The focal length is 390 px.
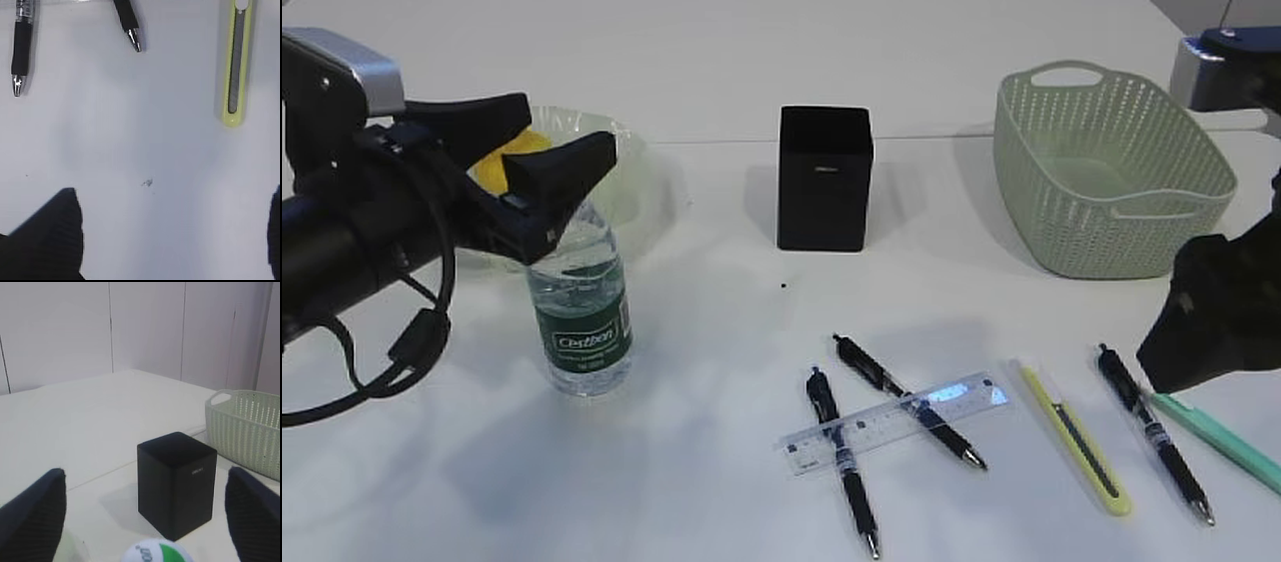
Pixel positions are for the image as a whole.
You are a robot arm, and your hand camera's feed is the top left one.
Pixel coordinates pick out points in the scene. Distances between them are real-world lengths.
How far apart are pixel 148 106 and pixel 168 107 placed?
15 mm

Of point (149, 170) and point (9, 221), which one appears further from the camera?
point (9, 221)

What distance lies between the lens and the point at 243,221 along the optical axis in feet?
0.93

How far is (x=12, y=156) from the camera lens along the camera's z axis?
12.25 inches

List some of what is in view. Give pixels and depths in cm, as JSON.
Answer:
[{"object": "white table", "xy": [174, 155], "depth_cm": 28.7}]

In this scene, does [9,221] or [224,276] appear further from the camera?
[9,221]

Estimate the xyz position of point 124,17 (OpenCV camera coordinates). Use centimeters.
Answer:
(-1.1, -8.6, 27.3)

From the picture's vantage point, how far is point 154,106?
11.22 inches

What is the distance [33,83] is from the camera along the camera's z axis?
0.30 m

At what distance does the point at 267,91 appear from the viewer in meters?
0.27

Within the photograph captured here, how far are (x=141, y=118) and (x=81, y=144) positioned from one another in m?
0.05

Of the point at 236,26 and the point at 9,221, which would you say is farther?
the point at 9,221

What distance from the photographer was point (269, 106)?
26.9 centimetres

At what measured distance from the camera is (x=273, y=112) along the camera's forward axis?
26.9 centimetres

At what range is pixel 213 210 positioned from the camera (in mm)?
286

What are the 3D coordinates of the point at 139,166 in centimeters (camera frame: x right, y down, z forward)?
(0.0, 2.0, 29.3)

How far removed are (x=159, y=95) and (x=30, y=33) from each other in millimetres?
104

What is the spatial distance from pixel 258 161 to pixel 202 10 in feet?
0.38
